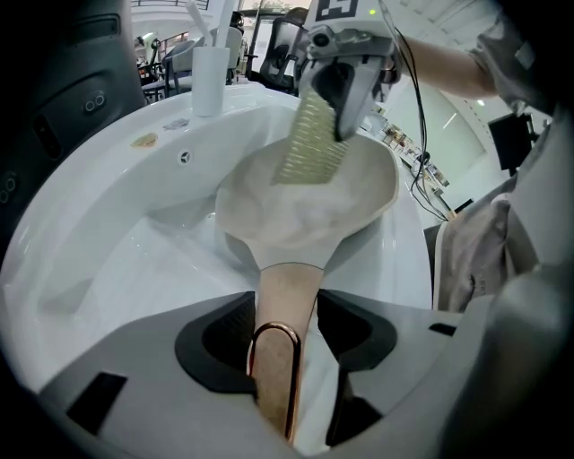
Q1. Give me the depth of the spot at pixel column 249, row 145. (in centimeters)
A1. Maybe 27.9 cm.

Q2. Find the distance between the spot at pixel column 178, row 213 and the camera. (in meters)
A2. The spot at pixel column 178, row 213 sits about 0.188 m away.

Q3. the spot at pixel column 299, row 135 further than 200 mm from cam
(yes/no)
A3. No.

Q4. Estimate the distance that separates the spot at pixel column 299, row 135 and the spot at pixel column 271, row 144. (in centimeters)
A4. Roughly 24.8 cm in a straight line.

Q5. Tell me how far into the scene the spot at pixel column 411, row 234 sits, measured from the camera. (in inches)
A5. About 5.6 in from the camera.

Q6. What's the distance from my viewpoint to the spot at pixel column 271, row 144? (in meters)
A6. Roughly 0.305 m.

